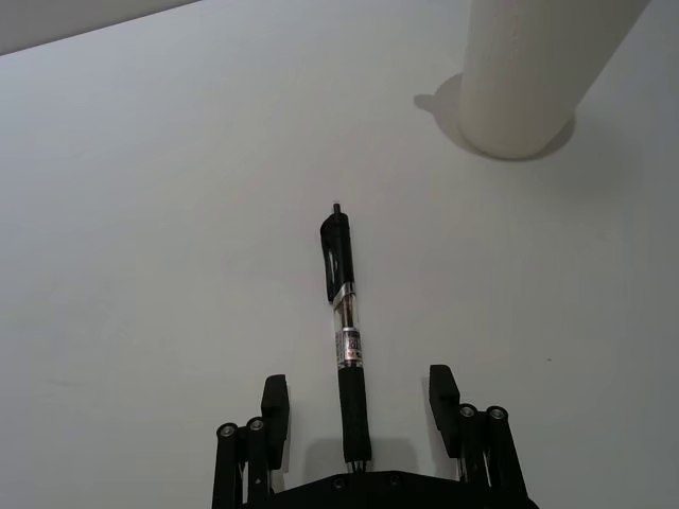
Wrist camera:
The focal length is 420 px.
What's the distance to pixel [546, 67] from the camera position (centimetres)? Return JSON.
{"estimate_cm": 19.8}
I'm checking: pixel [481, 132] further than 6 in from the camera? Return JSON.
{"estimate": true}
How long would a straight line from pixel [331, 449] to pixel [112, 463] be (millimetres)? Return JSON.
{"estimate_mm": 95}
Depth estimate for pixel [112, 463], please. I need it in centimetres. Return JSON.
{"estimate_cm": 17.9}
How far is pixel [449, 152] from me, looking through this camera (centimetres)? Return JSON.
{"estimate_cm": 26.7}
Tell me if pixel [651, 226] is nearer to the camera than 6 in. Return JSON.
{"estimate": false}
